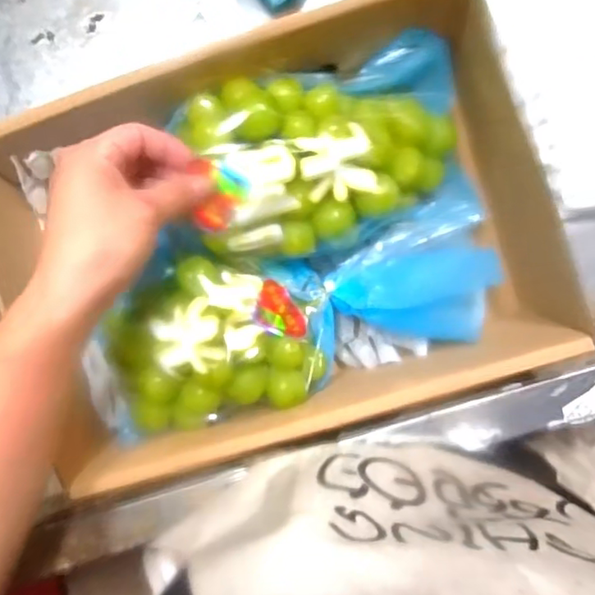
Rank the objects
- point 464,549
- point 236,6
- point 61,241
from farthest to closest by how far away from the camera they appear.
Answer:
point 236,6, point 61,241, point 464,549

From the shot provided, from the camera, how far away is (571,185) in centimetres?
47.2

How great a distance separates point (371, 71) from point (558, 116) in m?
0.16

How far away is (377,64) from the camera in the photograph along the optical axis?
0.43m

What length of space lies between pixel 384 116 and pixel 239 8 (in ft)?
0.57

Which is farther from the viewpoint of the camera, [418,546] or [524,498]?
[524,498]

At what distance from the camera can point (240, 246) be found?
0.37 m

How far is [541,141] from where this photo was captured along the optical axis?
18.78 inches

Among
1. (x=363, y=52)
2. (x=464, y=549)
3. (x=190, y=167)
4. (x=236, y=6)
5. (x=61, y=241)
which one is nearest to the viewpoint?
(x=464, y=549)

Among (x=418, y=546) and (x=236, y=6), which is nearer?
(x=418, y=546)

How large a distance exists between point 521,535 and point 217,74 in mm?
321

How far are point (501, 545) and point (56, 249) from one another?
0.24 m

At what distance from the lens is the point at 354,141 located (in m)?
0.38

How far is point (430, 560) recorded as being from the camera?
0.21 metres

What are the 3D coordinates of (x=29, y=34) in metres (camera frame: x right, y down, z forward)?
(-0.224, -0.219, 0.483)

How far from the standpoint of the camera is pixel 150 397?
0.39 metres

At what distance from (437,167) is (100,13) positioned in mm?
309

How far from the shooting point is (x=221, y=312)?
36.2cm

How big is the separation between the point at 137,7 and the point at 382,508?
0.44 meters

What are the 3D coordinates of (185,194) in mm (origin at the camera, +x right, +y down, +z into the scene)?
(-64, -59, 334)

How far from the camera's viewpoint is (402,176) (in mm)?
399

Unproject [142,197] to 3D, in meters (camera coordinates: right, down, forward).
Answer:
(-0.084, -0.054, 0.315)

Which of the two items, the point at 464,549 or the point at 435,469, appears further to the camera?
the point at 435,469
